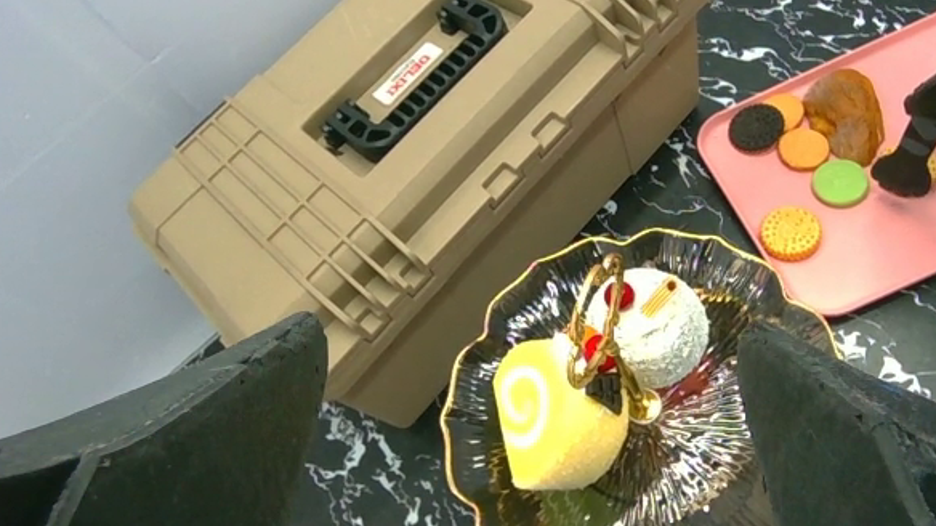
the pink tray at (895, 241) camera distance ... 549mm.
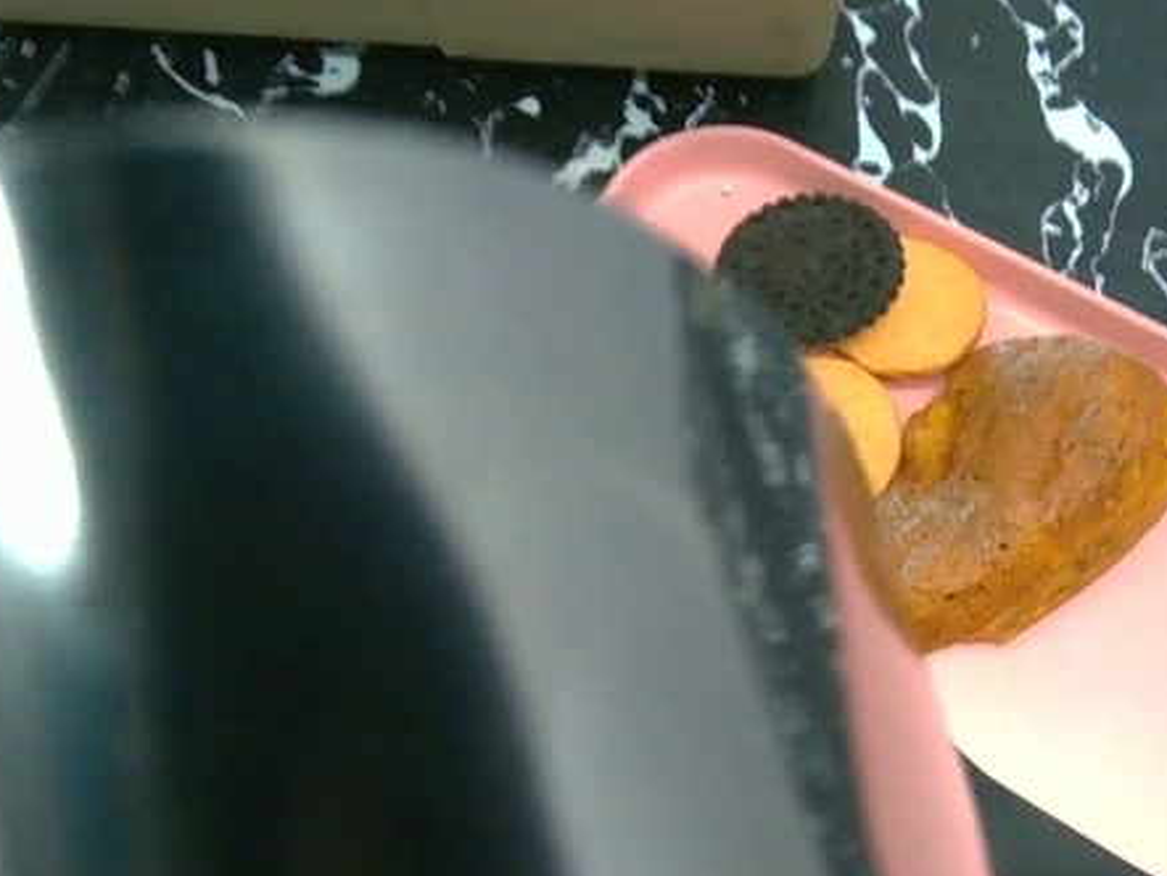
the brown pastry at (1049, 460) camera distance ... 265mm.
